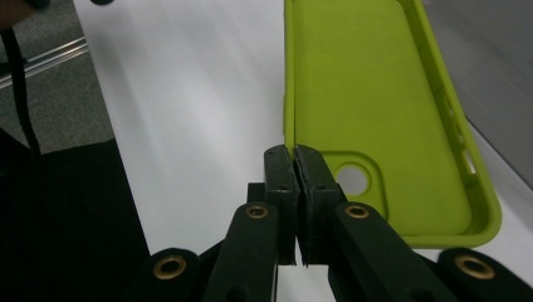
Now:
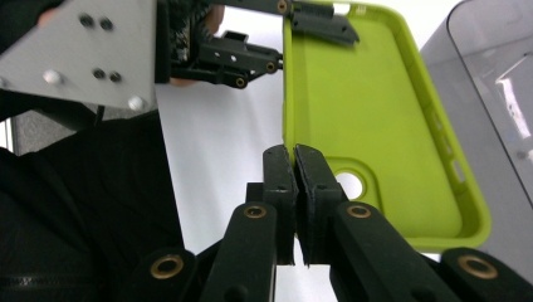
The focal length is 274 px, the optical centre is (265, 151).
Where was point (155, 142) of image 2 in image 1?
[109, 159]
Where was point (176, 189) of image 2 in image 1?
[132, 182]
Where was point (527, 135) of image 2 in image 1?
out of view
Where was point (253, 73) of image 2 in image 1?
moved
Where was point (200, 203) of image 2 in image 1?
[167, 193]
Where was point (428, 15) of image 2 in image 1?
out of view
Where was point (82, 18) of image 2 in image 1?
out of view
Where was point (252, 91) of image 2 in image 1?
[216, 54]
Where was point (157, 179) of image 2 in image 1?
[114, 199]
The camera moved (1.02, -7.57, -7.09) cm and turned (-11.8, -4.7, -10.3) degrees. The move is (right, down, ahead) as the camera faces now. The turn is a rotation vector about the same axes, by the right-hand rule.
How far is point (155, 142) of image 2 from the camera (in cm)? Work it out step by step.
In image 1: (109, 159)
Lens distortion: small
With the camera's turn undone = (109, 159) rotated by (11.8, 4.7, 10.3) degrees = (140, 77)
Disparity in y = 77 - 142 = -65 px
Pixels from centre = 77 - 151 = -74 px
Depth = (focal length · move down - pixels from centre · move ahead) / disparity = (274 · (-7.57) - (-74) · (-7.09)) / (-65) = (-2074.18 - 524.66) / (-65) = -2598.84 / (-65) = 40.0 cm
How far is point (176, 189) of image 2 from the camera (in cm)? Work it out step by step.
In image 1: (132, 182)
Lens distortion: small
With the camera's turn undone = (132, 182) rotated by (11.8, 4.7, 10.3) degrees = (160, 104)
Disparity in y = 104 - 189 = -85 px
Pixels from centre = 104 - 151 = -47 px
Depth = (focal length · move down - pixels from centre · move ahead) / disparity = (274 · (-7.57) - (-47) · (-7.09)) / (-85) = (-2074.18 - 333.23) / (-85) = -2407.41 / (-85) = 28.3 cm
